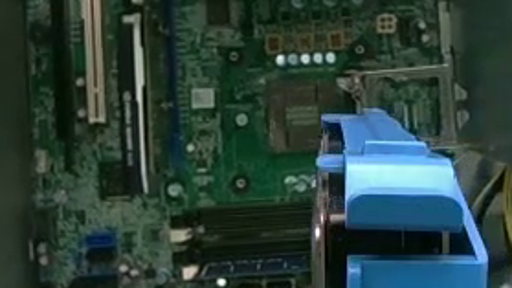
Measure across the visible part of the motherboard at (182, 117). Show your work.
True span ≈ 24.4 cm
Endpoints: (34, 121), (454, 110)
Apparent span = √((454 - 34)² + (121 - 110)²) = 420 px
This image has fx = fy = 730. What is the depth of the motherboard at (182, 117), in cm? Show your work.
Distance from the camera = focal length · true span / apparent span = 730 · 24.4 / 420 = 42.4 cm
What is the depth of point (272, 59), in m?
0.434
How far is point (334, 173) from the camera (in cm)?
13.6
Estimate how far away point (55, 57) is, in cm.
42.2
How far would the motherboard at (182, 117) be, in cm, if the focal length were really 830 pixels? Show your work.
Distance from the camera = focal length · true span / apparent span = 830 · 24.4 / 420 = 48.2 cm
